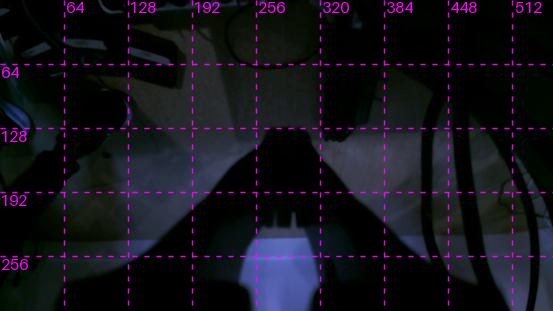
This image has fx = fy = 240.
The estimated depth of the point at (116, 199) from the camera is 1019 millimeters.
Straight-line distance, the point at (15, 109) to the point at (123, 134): 301 millimeters.
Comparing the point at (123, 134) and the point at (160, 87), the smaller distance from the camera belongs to the point at (160, 87).
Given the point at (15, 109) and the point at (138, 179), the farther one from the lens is the point at (138, 179).
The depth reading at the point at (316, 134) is 733 millimeters.
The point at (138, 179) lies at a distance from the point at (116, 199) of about 207 millimeters.
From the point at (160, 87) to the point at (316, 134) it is 468 millimeters.
